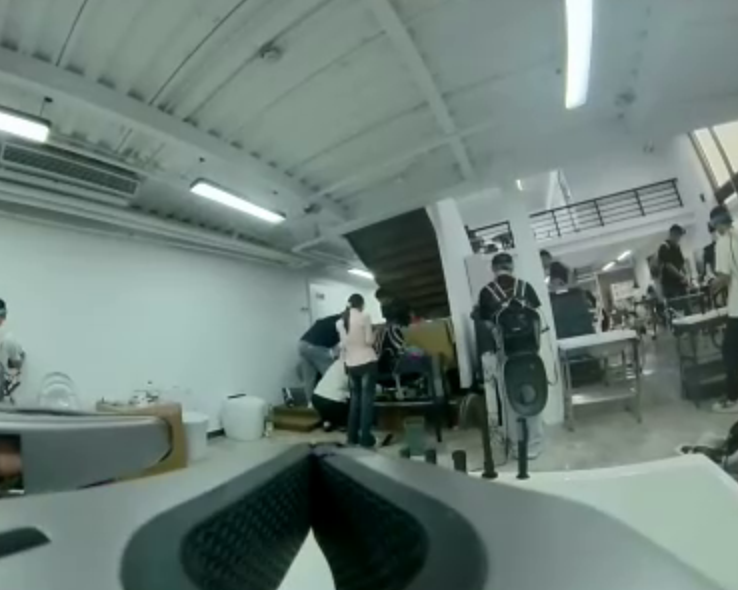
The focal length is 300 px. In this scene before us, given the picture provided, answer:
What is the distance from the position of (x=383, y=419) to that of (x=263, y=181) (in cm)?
291.8

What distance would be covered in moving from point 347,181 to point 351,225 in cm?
107.9

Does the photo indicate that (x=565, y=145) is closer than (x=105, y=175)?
No

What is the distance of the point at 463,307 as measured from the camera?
155.30 inches

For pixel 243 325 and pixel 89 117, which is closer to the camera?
pixel 89 117

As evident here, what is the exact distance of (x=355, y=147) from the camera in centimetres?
278.4

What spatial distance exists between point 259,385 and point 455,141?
3931 millimetres

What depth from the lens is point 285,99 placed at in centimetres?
199.3

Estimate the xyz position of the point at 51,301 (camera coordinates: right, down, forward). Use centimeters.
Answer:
(-299.4, 5.6, 191.0)

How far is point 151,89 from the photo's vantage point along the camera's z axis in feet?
4.929

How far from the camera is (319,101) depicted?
2.101 m

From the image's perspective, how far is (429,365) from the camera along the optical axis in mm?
3009

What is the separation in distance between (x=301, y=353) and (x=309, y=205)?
6.846 feet

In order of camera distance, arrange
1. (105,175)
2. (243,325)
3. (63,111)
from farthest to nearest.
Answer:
1. (243,325)
2. (105,175)
3. (63,111)

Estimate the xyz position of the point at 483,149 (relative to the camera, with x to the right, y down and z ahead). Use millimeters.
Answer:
(1286, -1581, 3114)

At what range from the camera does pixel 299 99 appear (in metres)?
2.025

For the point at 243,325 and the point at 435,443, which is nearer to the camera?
the point at 435,443

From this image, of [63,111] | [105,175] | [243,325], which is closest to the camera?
[63,111]

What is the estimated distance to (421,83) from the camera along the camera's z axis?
189.1cm

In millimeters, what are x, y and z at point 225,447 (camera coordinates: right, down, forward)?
(-1596, 1768, 2965)

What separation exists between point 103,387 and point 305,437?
232.6 cm

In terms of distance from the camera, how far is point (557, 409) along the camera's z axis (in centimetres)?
281.8

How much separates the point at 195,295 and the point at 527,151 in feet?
14.200
